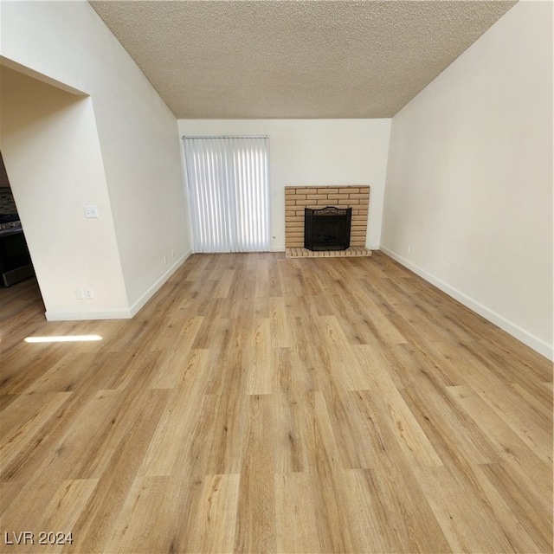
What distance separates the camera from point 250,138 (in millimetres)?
4656

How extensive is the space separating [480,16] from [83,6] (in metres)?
3.24

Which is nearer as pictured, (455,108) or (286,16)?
(286,16)

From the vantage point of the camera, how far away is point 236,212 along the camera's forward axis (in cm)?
501

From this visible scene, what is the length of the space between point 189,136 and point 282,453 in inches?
194

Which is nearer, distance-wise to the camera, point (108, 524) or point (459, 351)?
point (108, 524)

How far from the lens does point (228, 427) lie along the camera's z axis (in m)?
1.44

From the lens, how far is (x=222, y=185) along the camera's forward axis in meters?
4.86

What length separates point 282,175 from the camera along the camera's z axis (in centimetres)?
489

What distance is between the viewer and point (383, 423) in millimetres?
1445

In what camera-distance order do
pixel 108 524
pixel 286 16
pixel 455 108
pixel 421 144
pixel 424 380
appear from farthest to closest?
pixel 421 144, pixel 455 108, pixel 286 16, pixel 424 380, pixel 108 524

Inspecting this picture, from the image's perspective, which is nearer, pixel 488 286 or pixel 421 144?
pixel 488 286

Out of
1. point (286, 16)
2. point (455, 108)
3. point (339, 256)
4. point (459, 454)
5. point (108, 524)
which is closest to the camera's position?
point (108, 524)

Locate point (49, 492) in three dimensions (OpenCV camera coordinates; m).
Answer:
(-0.97, 0.92, 1.13)

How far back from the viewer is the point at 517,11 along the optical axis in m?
2.13

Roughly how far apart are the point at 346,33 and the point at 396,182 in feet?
8.12

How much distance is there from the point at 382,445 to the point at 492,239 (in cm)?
223

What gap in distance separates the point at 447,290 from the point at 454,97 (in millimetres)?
2140

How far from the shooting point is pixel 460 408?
154cm

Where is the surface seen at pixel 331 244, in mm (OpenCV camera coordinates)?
(1051, -620, 5086)

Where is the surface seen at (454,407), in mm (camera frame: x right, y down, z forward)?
(1030, 758, 1548)

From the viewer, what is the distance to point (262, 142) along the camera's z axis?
15.4 ft

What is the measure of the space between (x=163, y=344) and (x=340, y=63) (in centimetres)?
346
